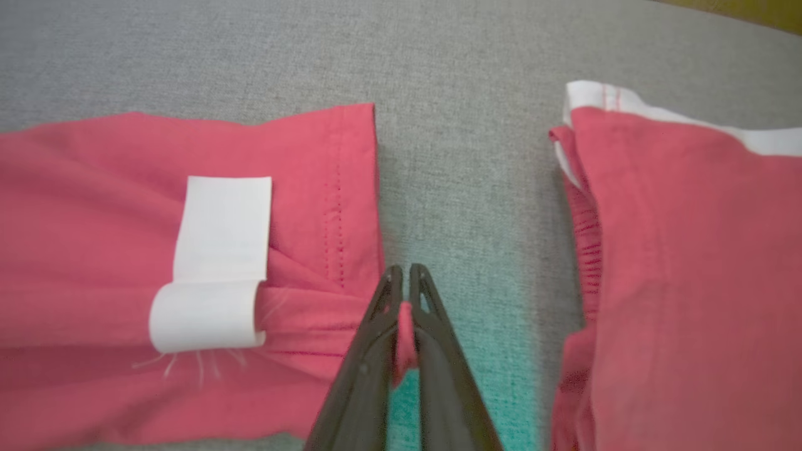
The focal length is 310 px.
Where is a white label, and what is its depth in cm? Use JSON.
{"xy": [219, 250], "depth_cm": 9.1}
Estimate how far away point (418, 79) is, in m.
0.145
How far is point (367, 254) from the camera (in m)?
0.098
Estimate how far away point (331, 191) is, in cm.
10.0
